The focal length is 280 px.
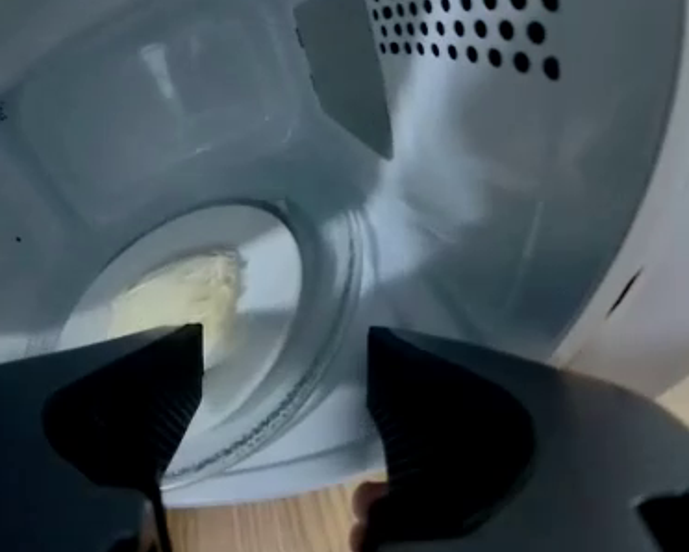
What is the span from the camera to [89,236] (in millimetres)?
196

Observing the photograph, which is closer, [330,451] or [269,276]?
[330,451]

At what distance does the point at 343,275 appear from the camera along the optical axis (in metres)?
0.131

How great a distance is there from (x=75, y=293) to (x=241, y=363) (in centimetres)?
18.1

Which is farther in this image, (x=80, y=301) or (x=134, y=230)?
(x=134, y=230)

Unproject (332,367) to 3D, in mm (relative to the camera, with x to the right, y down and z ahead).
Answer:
(-4, 37, 114)

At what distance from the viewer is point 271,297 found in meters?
0.127

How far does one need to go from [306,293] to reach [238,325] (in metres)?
0.035

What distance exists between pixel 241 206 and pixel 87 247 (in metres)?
0.166

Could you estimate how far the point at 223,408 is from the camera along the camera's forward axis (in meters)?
0.105

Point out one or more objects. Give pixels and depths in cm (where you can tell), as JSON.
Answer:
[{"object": "plate", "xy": [256, 256], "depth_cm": 14.4}, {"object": "glass turntable", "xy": [338, 291]}]

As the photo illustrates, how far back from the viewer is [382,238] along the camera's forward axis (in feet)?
0.445

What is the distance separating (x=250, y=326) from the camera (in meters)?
0.121

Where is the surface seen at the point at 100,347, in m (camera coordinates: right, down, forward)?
(-0.058, 0.022, 0.055)

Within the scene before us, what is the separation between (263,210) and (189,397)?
11.1 cm

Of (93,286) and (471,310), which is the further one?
(93,286)

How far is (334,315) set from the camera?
122 millimetres

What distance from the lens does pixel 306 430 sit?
10.5 cm
